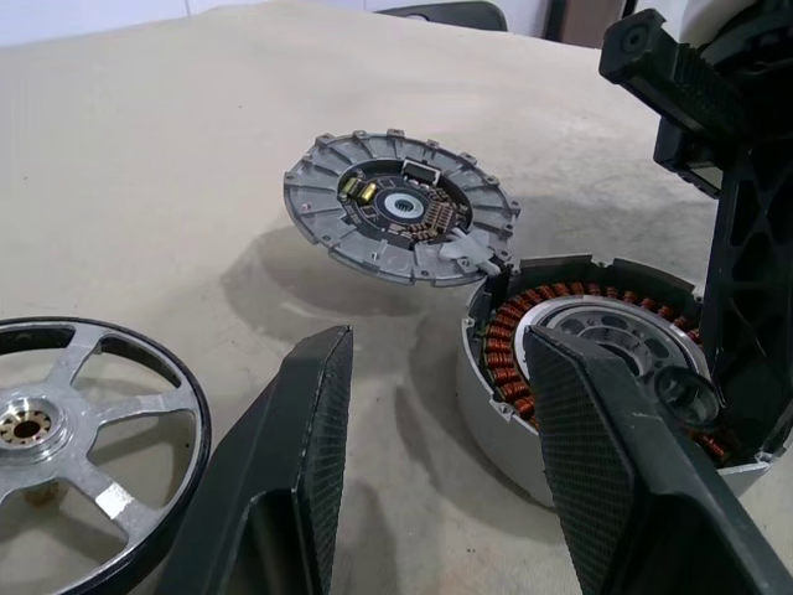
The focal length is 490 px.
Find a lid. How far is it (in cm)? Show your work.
Pixel: (405, 210)
Endpoints: (289, 172), (506, 241)
Span in the image = √((506 - 289)² + (241 - 172)²) = 228 px
Actual span ≈ 8.1 cm
Depth = focal length · actual span / span in the image = 490 · 8.1 / 228 = 17.4 cm
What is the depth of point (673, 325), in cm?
15.6
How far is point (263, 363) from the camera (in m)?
0.169
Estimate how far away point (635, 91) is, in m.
0.111
